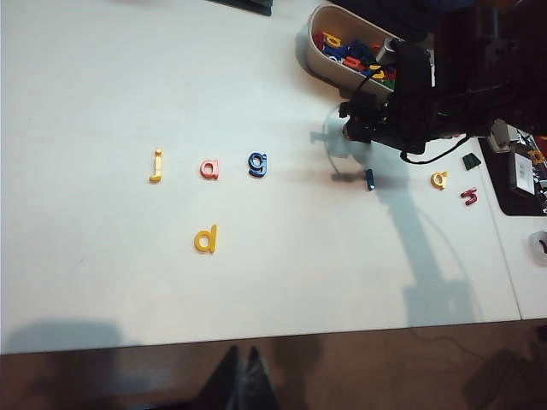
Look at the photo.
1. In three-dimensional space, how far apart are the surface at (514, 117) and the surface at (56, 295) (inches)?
17.2
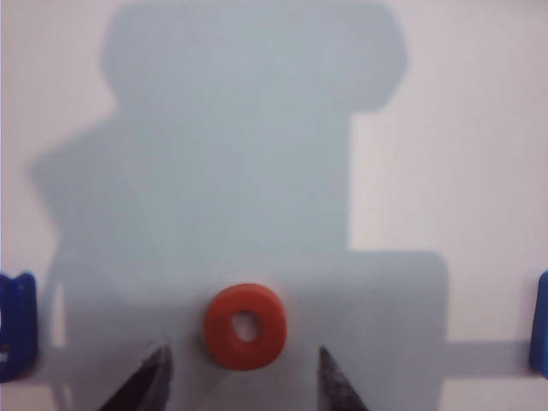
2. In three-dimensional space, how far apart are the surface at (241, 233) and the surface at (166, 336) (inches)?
1.5
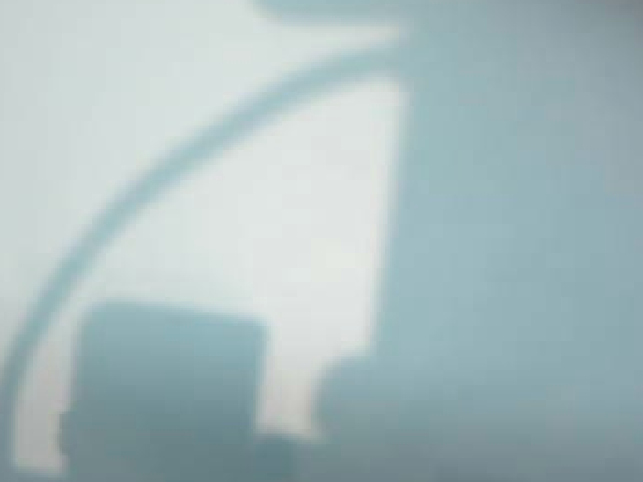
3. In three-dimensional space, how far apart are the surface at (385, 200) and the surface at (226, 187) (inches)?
0.9
